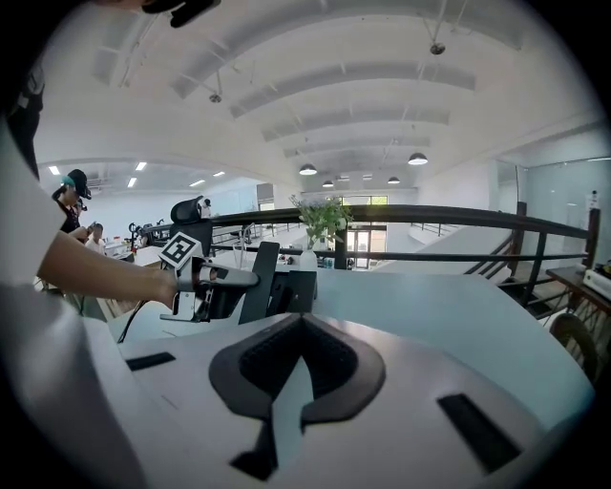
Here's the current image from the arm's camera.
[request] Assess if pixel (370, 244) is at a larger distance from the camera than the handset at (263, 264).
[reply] Yes.
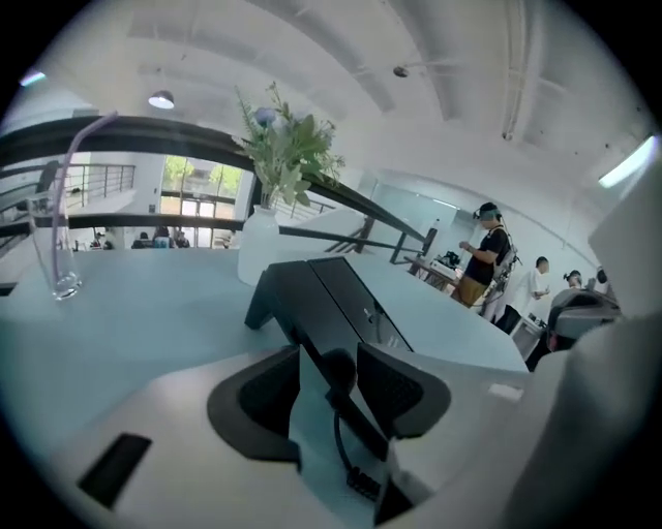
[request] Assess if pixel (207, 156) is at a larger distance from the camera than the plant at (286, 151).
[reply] Yes.
